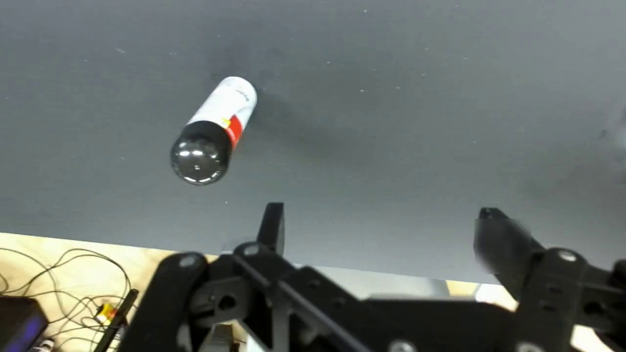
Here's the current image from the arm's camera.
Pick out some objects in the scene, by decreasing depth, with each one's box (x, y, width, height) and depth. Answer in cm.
- small yellow object: [95, 303, 22, 23]; 206.5 cm
- black electronic box: [0, 296, 48, 56]; 200.1 cm
- white and black bottle: [170, 77, 87, 109]; 31.8 cm

